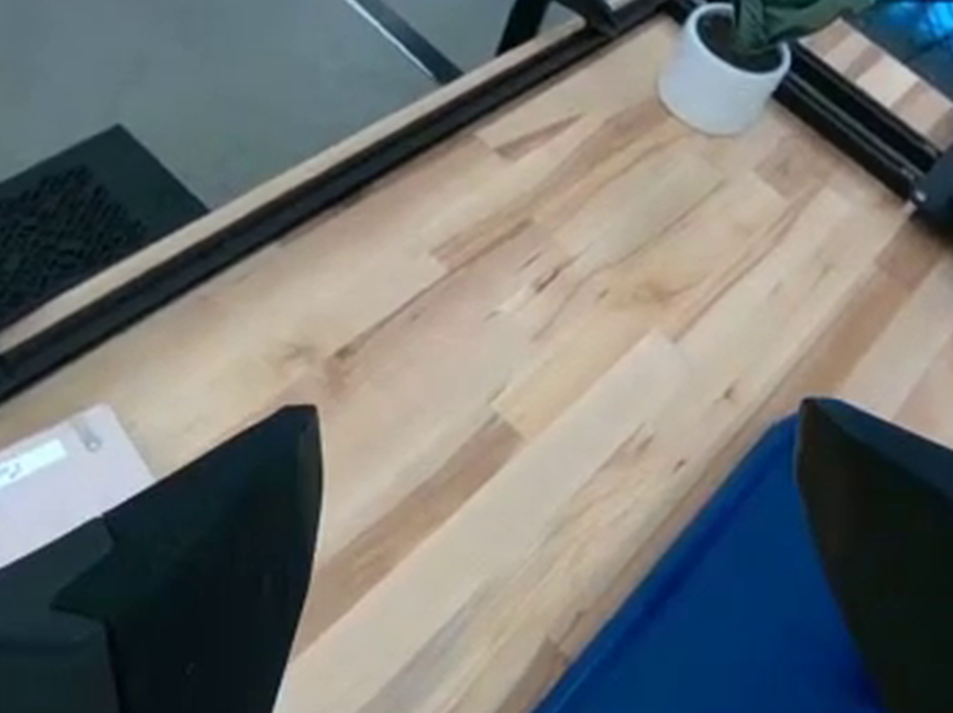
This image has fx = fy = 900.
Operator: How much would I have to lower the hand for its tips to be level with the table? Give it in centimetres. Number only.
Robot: 43.3
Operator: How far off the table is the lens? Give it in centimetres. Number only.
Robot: 52.9
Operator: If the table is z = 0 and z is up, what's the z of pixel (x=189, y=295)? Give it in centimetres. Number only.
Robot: 0.0
